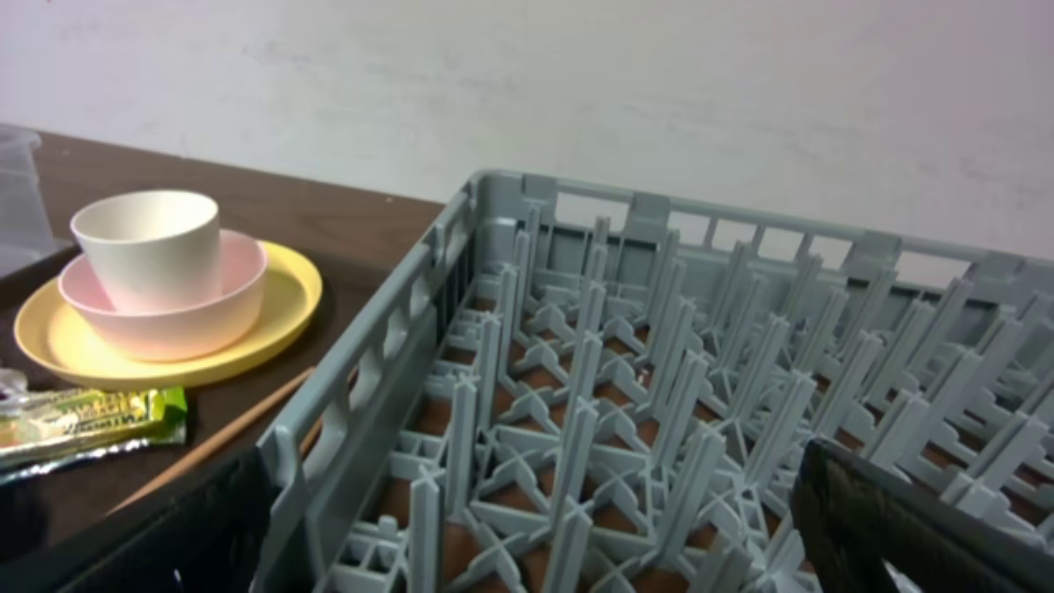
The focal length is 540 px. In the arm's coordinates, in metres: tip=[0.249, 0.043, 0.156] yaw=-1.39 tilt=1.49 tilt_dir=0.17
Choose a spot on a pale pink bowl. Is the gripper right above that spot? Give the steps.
Pale pink bowl: at (188, 331)
Where the gripper would land: below the image
Error right in the image: about -0.198 m
Error up in the image: about 0.209 m
Image right, in the arm's axes = (cos(yaw), sin(yaw)) = (cos(-1.39), sin(-1.39)) = (0.180, -0.984)
Image up, in the arm's axes = (-sin(yaw), cos(yaw)) = (0.984, 0.180)
Move = error right * image right + error up * image up = -0.198 * (0.180, -0.984) + 0.209 * (0.984, 0.180) = (0.170, 0.232) m
Target = tip + move = (0.249, 0.043) + (0.170, 0.232) = (0.419, 0.275) m
Length of the move = sqrt(0.170^2 + 0.232^2) = 0.288 m
Lined up (within 0.02 m)? 0.288 >= 0.02, so no
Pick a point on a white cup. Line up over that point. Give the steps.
White cup: at (149, 247)
Where the gripper would land: below the image
Error right in the image: about -0.206 m
Error up in the image: about 0.206 m
Image right, in the arm's axes = (cos(yaw), sin(yaw)) = (cos(-1.39), sin(-1.39)) = (0.180, -0.984)
Image up, in the arm's axes = (-sin(yaw), cos(yaw)) = (0.984, 0.180)
Move = error right * image right + error up * image up = -0.206 * (0.180, -0.984) + 0.206 * (0.984, 0.180) = (0.166, 0.240) m
Target = tip + move = (0.249, 0.043) + (0.166, 0.240) = (0.415, 0.283) m
Length of the move = sqrt(0.166^2 + 0.240^2) = 0.292 m
Lined up to begin with (within 0.02 m)? 0.292 >= 0.02, so no
